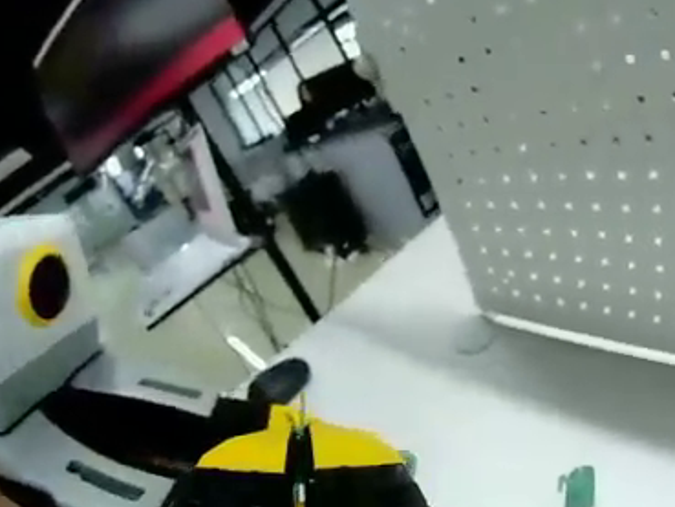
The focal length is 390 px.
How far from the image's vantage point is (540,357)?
1.120 ft

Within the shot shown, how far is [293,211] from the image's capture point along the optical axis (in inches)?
110.22

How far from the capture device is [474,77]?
263 mm

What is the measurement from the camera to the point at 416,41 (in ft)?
0.913

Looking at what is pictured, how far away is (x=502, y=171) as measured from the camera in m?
0.298

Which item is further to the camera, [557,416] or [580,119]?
[557,416]

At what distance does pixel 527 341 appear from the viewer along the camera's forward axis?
0.369 m

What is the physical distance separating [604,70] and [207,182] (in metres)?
0.734

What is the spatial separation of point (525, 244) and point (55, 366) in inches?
13.75

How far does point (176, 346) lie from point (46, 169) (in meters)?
3.591

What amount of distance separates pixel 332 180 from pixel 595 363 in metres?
2.415

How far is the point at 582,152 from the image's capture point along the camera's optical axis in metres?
0.231

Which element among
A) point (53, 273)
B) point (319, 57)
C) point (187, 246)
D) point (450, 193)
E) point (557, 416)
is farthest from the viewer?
point (319, 57)

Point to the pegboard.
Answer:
[659, 140]

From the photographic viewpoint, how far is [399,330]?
1.614 ft

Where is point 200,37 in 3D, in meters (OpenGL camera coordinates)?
(-0.215, 0.351, -0.529)

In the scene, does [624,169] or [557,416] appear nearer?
[624,169]

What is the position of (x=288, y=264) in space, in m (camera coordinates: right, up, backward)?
(-0.120, -0.027, -0.945)

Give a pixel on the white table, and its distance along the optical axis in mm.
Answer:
[439, 396], 367 mm
